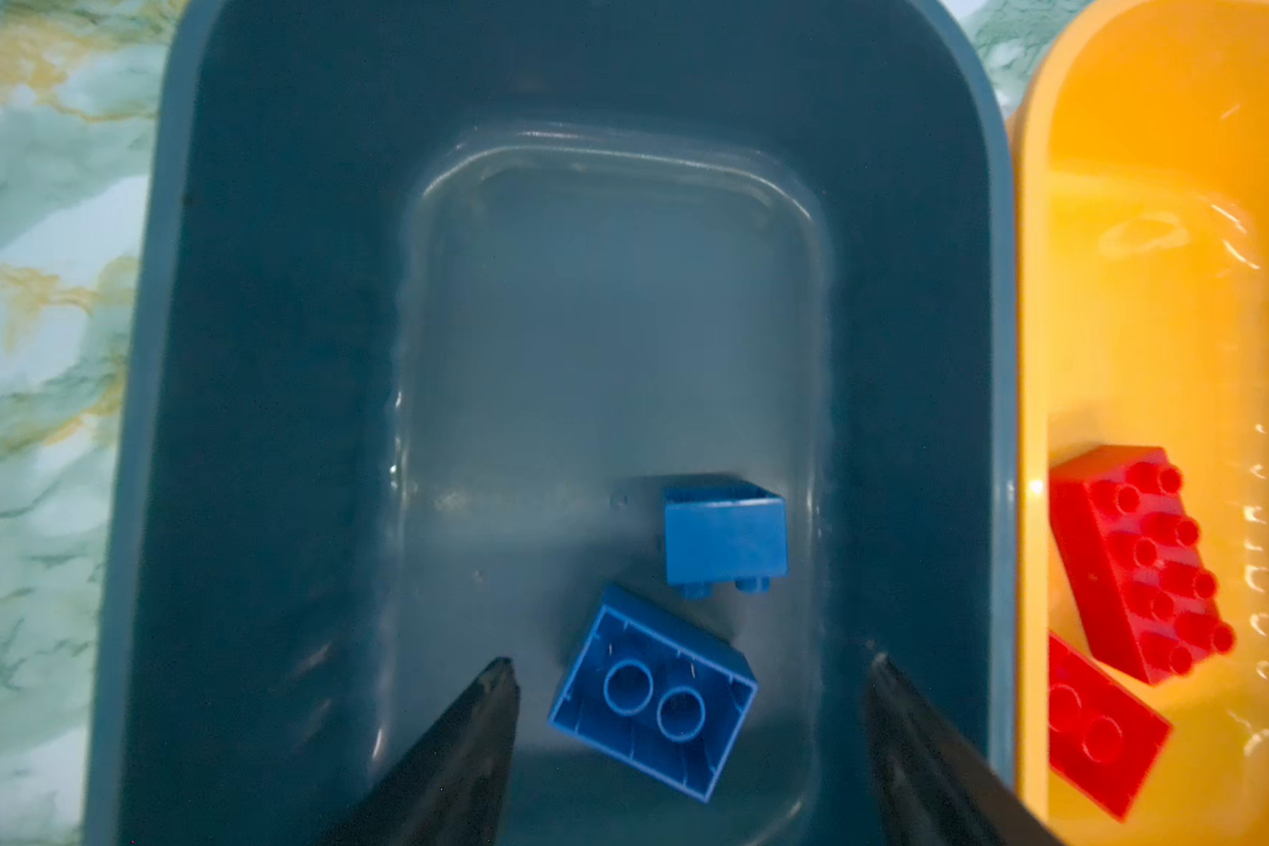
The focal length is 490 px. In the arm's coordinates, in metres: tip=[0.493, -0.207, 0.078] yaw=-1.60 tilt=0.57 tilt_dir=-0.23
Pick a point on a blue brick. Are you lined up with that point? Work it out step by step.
Blue brick: pixel (659, 687)
Going straight down, the gripper lands at: (662, 614)
Offset right in the picture ≈ -0.001 m
Offset up in the picture ≈ -0.018 m
Picture right, in the arm's axes = (cos(yaw), sin(yaw)) = (cos(-1.60), sin(-1.60)) = (-0.029, -1.000)
Picture up, in the arm's axes = (-sin(yaw), cos(yaw)) = (1.000, -0.029)
Move = offset right × picture right + offset up × picture up = -0.001 × (-0.029, -1.000) + (-0.018) × (1.000, -0.029) = (-0.018, 0.002) m
Target = tip + move = (0.493, -0.207) + (-0.018, 0.002) = (0.475, -0.205) m
Distance to move = √((-0.018)² + 0.002²) = 0.018 m
Lined up (within 0.02 m)? 0.018 < 0.02, so yes
